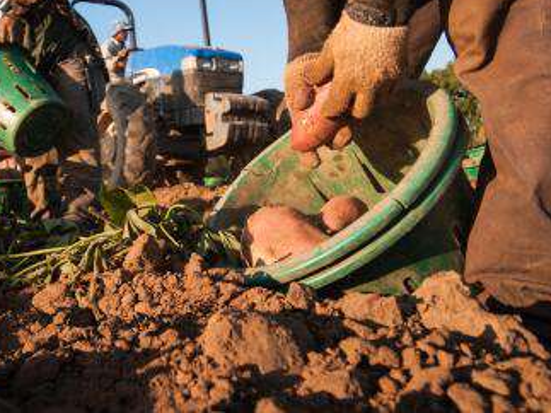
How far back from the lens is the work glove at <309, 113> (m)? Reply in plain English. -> From where the picture was taken, the work glove at <309, 113> is about 1.36m away.
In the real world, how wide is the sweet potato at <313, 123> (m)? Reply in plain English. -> The span of the sweet potato at <313, 123> from edge to edge is 0.08m.
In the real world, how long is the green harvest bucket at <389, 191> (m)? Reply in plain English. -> The object referred to as the green harvest bucket at <389, 191> is roughly 0.40m long.
